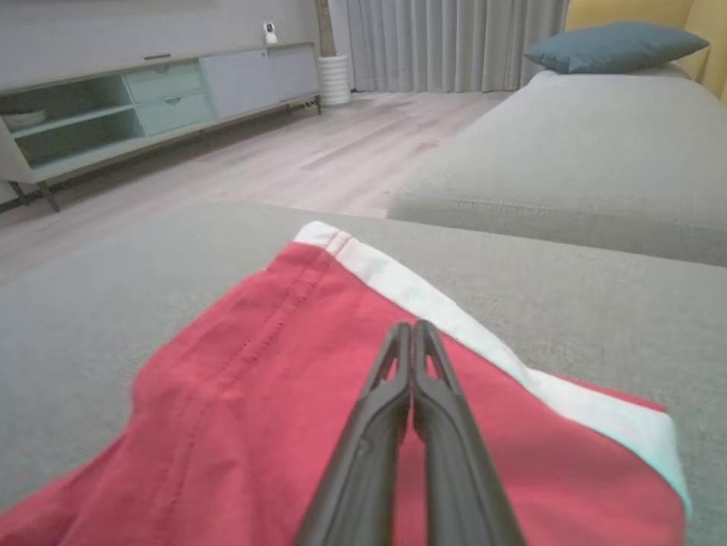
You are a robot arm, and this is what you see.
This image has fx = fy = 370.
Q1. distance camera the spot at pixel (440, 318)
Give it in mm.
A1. 123 mm

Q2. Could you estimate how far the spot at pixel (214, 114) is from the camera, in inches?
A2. 91.4 in

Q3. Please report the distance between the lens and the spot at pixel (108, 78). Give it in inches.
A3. 73.8 in

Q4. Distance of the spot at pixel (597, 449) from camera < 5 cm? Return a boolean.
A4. false

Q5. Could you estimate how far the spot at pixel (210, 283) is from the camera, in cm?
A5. 29.6 cm

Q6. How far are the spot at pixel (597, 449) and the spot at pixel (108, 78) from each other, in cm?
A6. 235.4 cm

